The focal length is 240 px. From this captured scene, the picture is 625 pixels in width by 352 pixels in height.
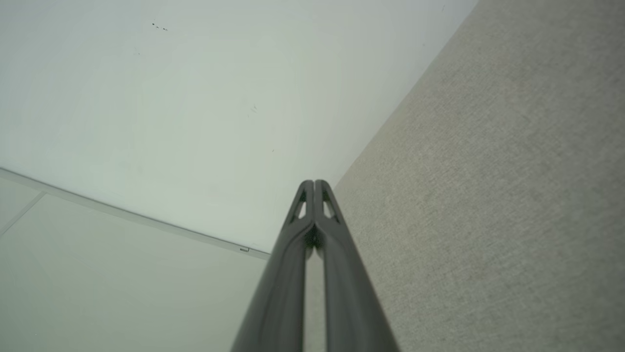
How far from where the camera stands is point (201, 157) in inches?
28.65

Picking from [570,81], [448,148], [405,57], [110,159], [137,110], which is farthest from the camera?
[110,159]

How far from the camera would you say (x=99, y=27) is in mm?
514

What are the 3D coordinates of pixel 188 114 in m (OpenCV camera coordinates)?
(-0.332, -0.159, 0.641)

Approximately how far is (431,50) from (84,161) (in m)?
1.062

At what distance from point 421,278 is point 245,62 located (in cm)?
54.7

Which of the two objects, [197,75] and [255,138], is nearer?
[197,75]

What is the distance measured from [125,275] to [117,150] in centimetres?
38.5

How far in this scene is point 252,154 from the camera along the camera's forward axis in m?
0.712

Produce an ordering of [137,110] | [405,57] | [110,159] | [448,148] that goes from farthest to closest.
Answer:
1. [110,159]
2. [137,110]
3. [405,57]
4. [448,148]

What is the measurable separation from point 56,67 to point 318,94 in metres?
0.656

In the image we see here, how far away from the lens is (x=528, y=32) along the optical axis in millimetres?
201

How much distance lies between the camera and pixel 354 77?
55.4cm

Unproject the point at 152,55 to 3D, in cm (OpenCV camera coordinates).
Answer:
(-37.6, -27.8, 55.0)

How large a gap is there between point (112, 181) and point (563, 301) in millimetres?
1080

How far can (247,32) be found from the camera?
0.510 m

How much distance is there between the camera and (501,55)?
22.0 cm

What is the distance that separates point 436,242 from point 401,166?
4.59 inches

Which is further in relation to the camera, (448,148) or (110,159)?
(110,159)

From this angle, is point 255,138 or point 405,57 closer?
point 405,57

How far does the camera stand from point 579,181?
133 mm

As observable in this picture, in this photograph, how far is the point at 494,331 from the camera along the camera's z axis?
14.7 cm

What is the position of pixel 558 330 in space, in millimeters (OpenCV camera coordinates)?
(133, 85, 120)
